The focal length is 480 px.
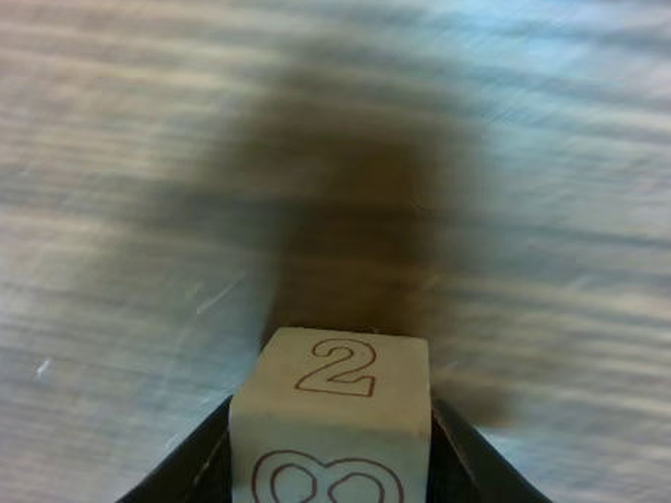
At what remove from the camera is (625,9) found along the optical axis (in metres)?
0.081

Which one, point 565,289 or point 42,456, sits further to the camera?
point 42,456

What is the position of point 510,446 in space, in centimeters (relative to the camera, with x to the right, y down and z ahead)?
(3.7, 4.1, 10.1)

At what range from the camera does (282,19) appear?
8.8 cm

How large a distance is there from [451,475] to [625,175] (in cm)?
6.1

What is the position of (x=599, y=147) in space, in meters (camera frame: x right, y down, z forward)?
(0.048, -0.019, 0.086)

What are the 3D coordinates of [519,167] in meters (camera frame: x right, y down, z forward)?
(0.034, -0.016, 0.089)

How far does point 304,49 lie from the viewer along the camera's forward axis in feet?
0.291

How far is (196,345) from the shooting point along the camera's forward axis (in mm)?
105

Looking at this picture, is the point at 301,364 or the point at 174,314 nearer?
the point at 301,364

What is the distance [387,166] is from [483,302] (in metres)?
0.033

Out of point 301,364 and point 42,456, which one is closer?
point 301,364

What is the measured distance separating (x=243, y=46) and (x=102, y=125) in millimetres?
33

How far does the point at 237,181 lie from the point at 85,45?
0.131ft

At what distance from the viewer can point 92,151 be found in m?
0.098

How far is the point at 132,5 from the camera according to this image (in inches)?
3.56

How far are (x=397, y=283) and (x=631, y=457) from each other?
0.199 feet

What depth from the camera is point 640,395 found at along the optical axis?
0.096 meters

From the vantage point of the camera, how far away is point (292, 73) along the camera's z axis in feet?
0.295

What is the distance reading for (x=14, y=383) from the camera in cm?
11.2

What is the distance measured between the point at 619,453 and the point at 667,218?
49mm
